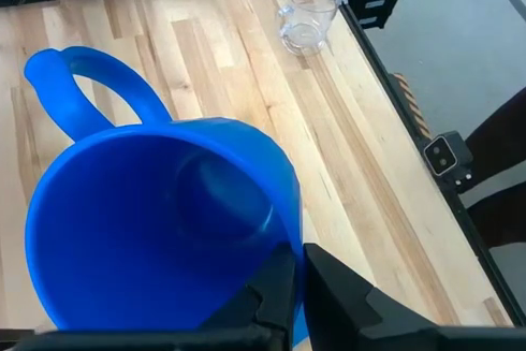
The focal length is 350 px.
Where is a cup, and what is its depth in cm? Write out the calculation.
Location: (306, 22)
Edges: (280, 27), (329, 27)
Apparent span = 329 - 280 = 49 px
Actual span ≈ 7.1 cm
Depth = focal length * actual span / apparent span = 350 * 7.1 / 49 = 50.7 cm
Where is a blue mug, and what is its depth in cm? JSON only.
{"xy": [165, 208], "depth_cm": 17.1}
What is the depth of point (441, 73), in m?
1.506
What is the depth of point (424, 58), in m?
1.524
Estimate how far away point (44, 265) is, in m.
0.107
